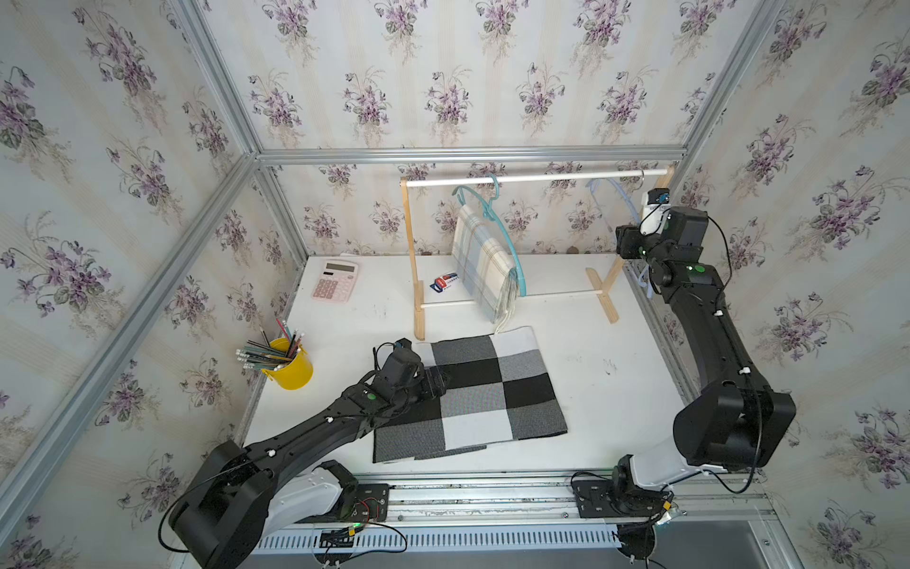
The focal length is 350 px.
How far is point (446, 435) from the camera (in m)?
0.836
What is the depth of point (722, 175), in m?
0.870
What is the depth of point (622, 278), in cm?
99.8
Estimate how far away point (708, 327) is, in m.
0.505
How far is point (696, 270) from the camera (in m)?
0.567
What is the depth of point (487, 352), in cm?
98.3
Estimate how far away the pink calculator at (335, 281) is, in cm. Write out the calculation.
Actual size ≈ 14.0 cm
Edges: (330, 301), (340, 261)
Size in pixels = sqrt((340 - 330)^2 + (301 - 261)^2) = 41 px
Depth = focal length * actual size / size in pixels = 350 * 14.0 / 41 = 119.5 cm
